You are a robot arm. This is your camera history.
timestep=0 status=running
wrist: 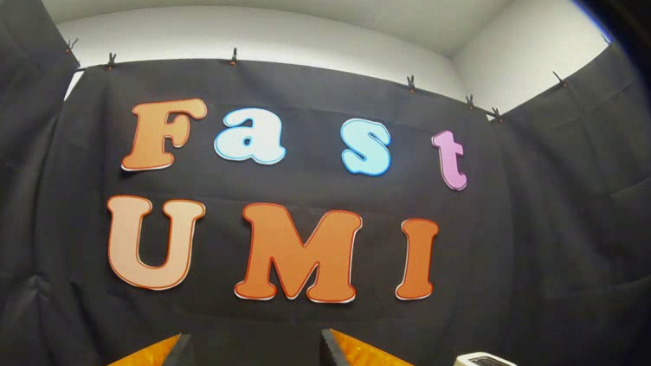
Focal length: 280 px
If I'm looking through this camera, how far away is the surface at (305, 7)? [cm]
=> 257.7 cm
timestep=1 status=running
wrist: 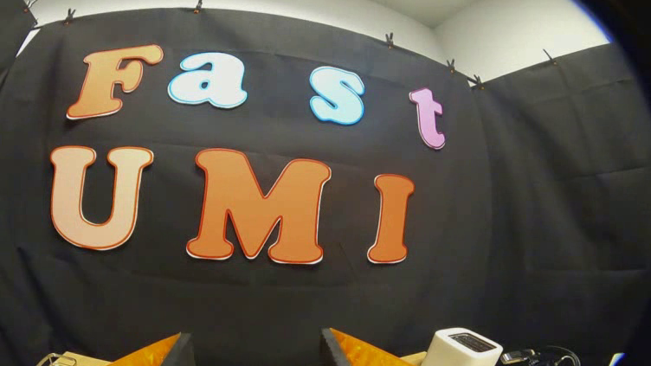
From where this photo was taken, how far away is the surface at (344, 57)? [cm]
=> 98.7 cm
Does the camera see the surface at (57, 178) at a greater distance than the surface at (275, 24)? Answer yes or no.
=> no
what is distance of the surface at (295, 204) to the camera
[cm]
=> 66.7 cm
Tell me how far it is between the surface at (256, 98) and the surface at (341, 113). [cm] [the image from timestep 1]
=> 26.7 cm
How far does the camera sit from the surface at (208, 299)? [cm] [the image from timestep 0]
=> 60.4 cm
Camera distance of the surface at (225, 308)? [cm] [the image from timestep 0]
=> 60.8 cm
